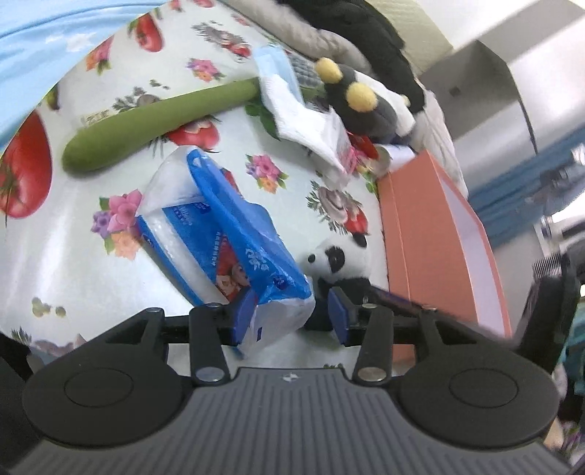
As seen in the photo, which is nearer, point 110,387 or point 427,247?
point 110,387

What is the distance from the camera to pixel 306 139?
13.17 inches

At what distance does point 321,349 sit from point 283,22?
2.258 feet

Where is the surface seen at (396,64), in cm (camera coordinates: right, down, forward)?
(28.5, -45.2, 60.7)

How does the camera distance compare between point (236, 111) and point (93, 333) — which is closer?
point (93, 333)

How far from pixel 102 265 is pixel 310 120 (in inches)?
12.58

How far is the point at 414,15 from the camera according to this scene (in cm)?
137.4

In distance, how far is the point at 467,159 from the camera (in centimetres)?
196.5

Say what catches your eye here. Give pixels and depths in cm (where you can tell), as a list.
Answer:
- long green plush (153, 116): 21.2 cm
- panda (334, 261): 25.5 cm
- blue tissue pack (226, 233)

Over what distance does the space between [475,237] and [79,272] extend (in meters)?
0.749

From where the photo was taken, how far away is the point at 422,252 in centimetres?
36.4

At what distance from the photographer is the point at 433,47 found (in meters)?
1.564

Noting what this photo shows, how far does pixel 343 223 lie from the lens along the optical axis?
14.97 inches

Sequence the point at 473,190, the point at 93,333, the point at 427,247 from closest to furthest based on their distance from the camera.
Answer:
the point at 93,333 → the point at 427,247 → the point at 473,190

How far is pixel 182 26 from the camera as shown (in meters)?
0.330

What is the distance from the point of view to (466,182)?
2213 mm

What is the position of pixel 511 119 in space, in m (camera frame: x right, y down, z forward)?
(1.758, -0.891, 1.528)

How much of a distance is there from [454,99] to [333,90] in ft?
7.056
